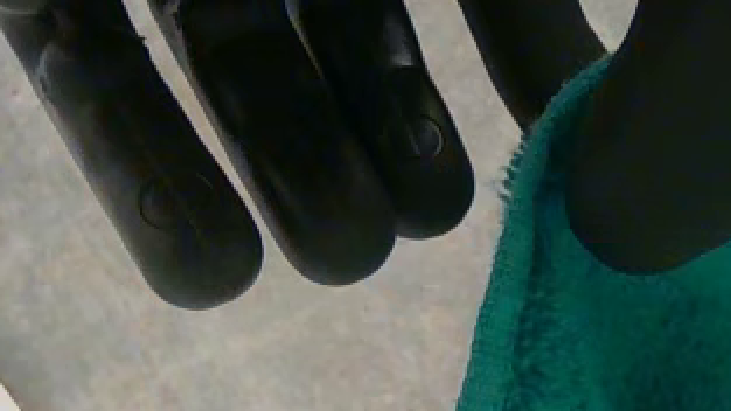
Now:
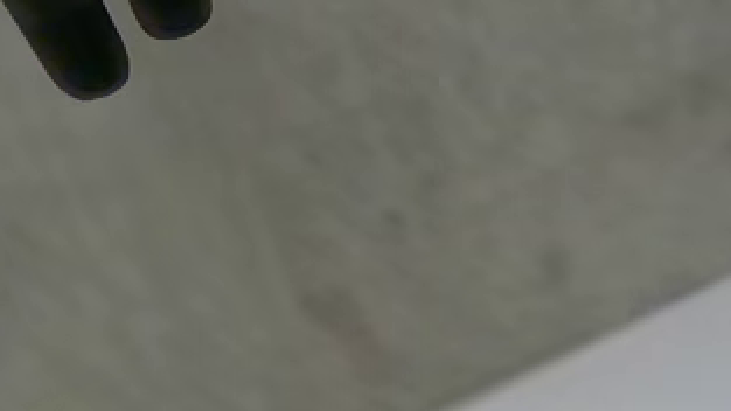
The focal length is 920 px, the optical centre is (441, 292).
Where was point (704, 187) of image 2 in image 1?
out of view
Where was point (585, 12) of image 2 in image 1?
out of view
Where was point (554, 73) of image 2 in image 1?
out of view
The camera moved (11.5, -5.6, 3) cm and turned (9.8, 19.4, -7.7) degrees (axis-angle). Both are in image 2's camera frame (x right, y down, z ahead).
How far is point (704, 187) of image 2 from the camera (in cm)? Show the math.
Match in image 1: out of view, so can't triangulate
Depth ~ 78.6 cm
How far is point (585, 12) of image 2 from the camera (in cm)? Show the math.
Match in image 1: out of view, so can't triangulate
Depth ~ 73.5 cm
